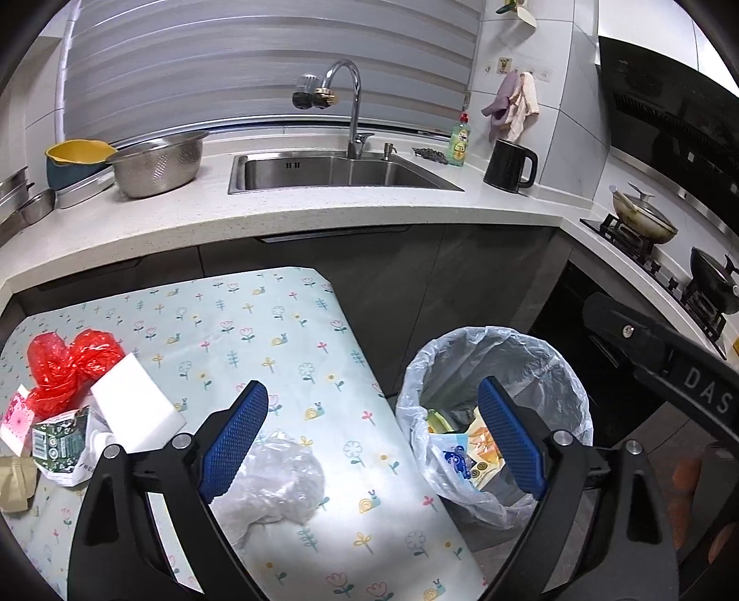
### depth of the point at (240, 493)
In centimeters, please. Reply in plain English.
Measured from the camera, the point at (240, 493) is 14.4 centimeters away.

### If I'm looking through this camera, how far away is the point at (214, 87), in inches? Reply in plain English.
The point at (214, 87) has a depth from the camera of 25.1 inches.

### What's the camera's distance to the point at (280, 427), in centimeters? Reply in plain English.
The point at (280, 427) sits 22.7 centimeters from the camera.

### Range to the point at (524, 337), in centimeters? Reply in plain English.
Relative to the camera, the point at (524, 337) sits at a depth of 35.0 centimeters.

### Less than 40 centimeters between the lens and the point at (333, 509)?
Yes

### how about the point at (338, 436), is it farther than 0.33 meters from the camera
No

